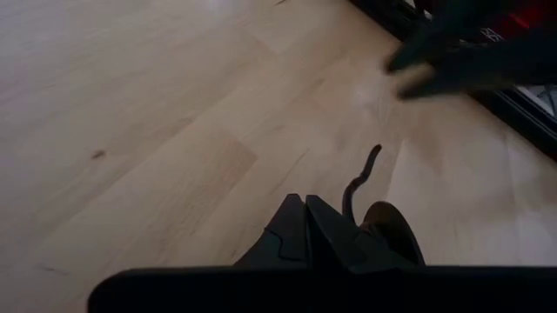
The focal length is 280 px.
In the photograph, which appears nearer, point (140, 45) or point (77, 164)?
point (77, 164)

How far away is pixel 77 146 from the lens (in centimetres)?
12.9

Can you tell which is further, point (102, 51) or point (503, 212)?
point (503, 212)

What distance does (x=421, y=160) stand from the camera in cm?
24.0

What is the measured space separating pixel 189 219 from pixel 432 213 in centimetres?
17.4

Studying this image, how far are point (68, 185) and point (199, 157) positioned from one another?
2.33 inches

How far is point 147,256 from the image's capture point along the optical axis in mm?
117

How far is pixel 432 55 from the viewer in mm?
127

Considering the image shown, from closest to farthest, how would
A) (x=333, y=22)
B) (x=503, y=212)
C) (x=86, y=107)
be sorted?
(x=86, y=107)
(x=503, y=212)
(x=333, y=22)

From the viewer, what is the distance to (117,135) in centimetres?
14.0

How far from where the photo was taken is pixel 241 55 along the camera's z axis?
0.707 feet

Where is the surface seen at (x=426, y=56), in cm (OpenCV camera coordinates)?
(6.6, -4.6, 12.5)

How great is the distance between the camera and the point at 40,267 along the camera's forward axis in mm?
102

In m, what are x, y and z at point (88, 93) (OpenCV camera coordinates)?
(-0.101, -0.034, 0.146)

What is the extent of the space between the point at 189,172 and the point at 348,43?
9.25 inches

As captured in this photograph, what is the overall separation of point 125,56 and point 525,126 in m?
0.453

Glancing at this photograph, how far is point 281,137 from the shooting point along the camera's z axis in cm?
18.6
